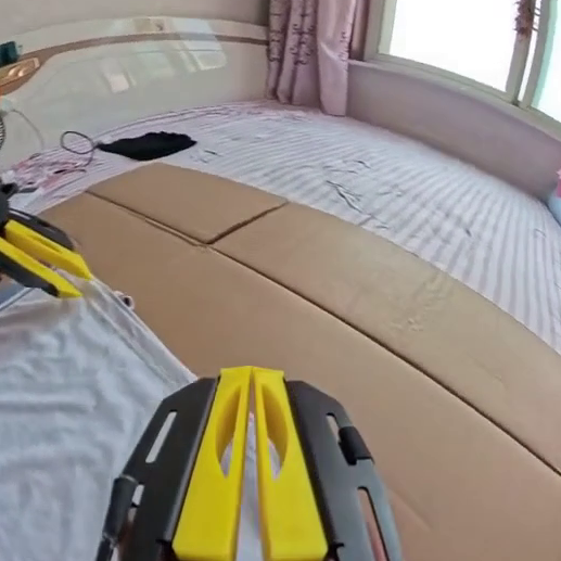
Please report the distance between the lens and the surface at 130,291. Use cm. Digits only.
49.2
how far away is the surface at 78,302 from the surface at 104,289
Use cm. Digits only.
5.1
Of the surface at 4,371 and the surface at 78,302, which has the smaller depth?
surface at 4,371
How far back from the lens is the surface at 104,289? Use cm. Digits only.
47.1
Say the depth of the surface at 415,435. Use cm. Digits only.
33.3
